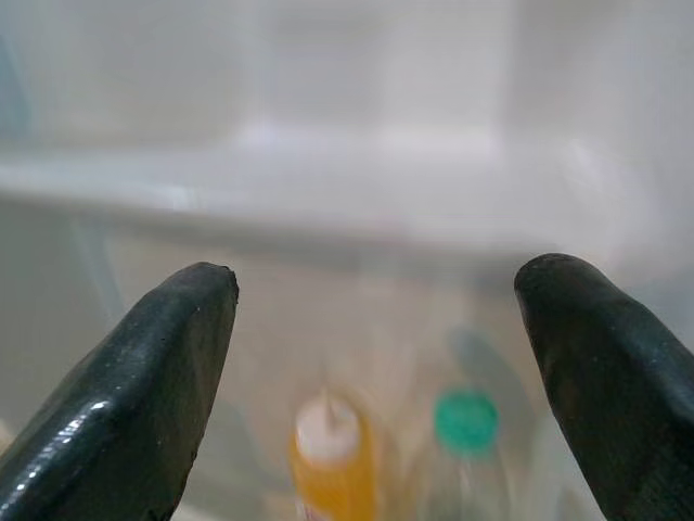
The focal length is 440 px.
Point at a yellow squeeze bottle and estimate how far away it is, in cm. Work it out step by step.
Pixel: (331, 456)
Edge pixels: (291, 456), (372, 456)
Apparent size = 372 − 291 = 81 px
Actual size ≈ 4.7 cm
Distance from the camera = focal length × actual size ÷ apparent size = 440 × 4.7 ÷ 81 = 25.5 cm
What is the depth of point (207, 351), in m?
0.080
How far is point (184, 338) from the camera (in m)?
0.069
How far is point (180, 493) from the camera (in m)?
0.073
